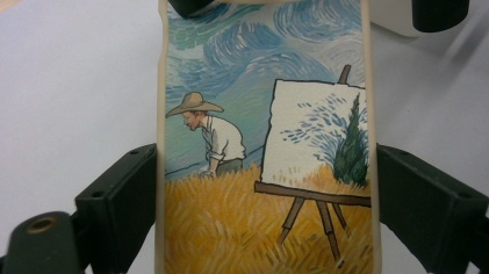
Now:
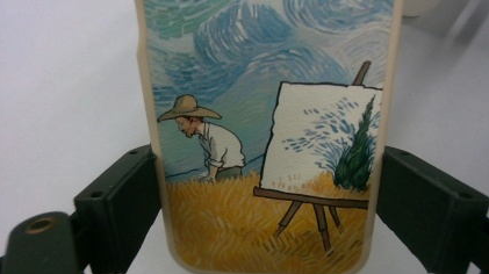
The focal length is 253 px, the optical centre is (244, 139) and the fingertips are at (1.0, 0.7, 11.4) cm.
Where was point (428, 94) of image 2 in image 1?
[426, 109]
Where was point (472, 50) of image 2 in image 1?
[468, 70]
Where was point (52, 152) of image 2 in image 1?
[62, 156]
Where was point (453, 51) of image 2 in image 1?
[450, 70]
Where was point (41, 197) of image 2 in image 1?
[43, 199]
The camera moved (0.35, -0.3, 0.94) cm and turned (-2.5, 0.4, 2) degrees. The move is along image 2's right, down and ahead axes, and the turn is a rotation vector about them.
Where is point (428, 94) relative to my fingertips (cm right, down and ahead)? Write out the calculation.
Match in image 1: (426, 109)
Lens distortion: small
With the camera's turn undone = (426, 109) rotated by (2.5, -0.4, -2) degrees = (423, 92)
Disparity in x = 423 − 428 = -5 px, too small to triangulate
Estimated depth ≈ 18.1 cm
Right of the camera ≈ 13.3 cm
Down from the camera ≈ -3.3 cm
Offset = (right, down, depth) − fingertips = (13.3, -3.3, 18.1) − (1.0, 0.7, 11.4) = (12.3, -4.0, 6.7) cm
Is that point where the fingertips would close? no
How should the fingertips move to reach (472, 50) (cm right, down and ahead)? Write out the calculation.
Match in image 1: (468, 70)
Lens distortion: small
With the camera's turn undone = (468, 70) rotated by (2.5, -0.4, -2) degrees = (465, 51)
Disparity in x = 465 − 472 = -7 px, too small to triangulate
Estimated depth ≈ 19.5 cm
Right of the camera = (x − centre x) × depth ÷ focal length = (472 − 244) × 19.5 ÷ 253 = 17.6 cm
Down from the camera = (y − centre y) × depth ÷ focal length = (50 − 139) × 19.5 ÷ 253 = -6.9 cm
Offset = (right, down, depth) − fingertips = (17.6, -6.9, 19.5) − (1.0, 0.7, 11.4) = (16.6, -7.6, 8.1) cm
Is that point where the fingertips would close? no
